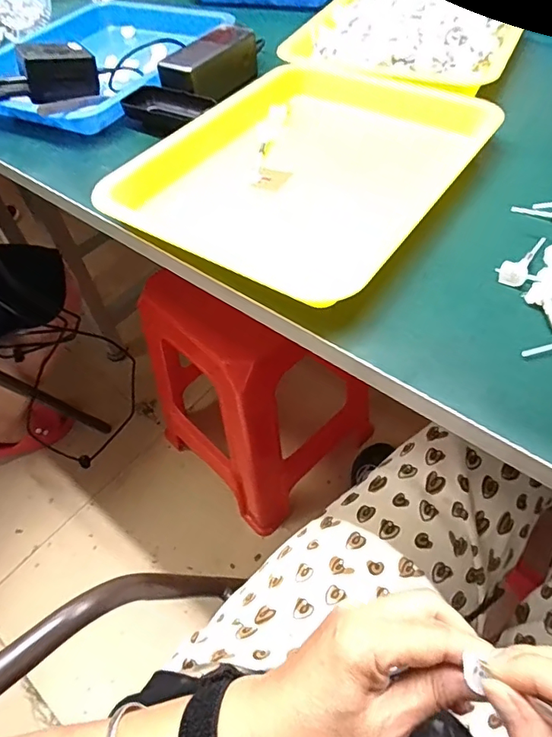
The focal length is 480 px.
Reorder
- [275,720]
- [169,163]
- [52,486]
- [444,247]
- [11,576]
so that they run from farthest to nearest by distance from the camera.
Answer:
[52,486]
[11,576]
[169,163]
[444,247]
[275,720]

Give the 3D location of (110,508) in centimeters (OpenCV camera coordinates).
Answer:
(-36.2, 30.5, 106.0)

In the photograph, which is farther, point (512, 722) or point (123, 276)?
point (123, 276)

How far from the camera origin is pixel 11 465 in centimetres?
114.0

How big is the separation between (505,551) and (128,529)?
31.78 inches

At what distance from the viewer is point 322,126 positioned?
49.7cm

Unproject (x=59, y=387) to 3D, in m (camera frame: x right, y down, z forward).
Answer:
(-0.568, 0.051, 1.272)

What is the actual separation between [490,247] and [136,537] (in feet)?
2.95

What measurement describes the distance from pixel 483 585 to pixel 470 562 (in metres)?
0.03

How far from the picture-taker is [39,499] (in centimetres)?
108.4

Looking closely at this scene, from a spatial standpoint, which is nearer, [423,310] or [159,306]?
[423,310]

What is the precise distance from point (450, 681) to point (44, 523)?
1.01 meters

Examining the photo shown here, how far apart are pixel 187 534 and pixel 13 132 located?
2.516 feet

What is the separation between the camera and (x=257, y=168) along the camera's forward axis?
0.47m

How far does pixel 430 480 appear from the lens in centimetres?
42.8

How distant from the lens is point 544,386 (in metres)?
0.31

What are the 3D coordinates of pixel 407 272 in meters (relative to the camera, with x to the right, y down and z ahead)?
(0.104, -0.076, 0.381)

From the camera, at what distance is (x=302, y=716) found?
0.23 metres

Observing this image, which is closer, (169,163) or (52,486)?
(169,163)

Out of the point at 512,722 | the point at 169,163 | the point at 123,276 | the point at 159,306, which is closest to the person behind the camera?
the point at 512,722

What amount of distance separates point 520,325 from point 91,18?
2.648ft

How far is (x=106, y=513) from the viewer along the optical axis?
105.4 centimetres

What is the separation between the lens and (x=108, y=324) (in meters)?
1.25
